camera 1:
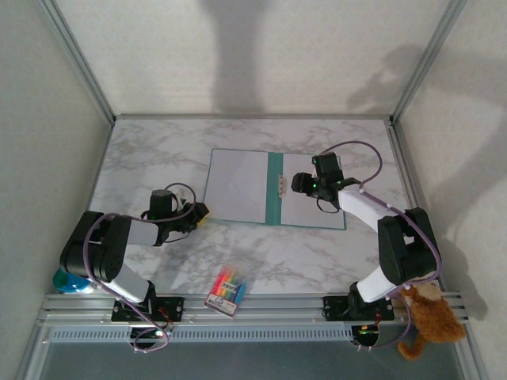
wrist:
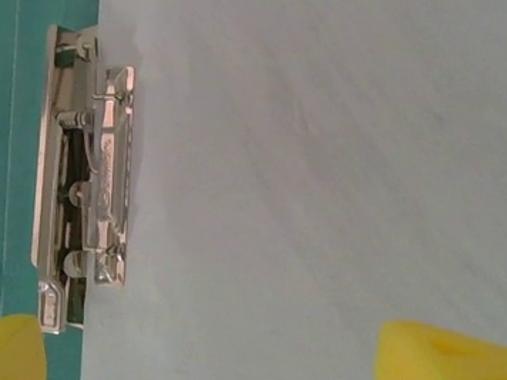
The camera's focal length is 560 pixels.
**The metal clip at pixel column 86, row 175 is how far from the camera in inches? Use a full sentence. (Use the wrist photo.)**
The metal clip at pixel column 86, row 175 is at a depth of 7.3 in.

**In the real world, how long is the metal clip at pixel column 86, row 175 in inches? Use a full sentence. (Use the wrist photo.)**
Measured end to end, the metal clip at pixel column 86, row 175 is approximately 3.9 in.

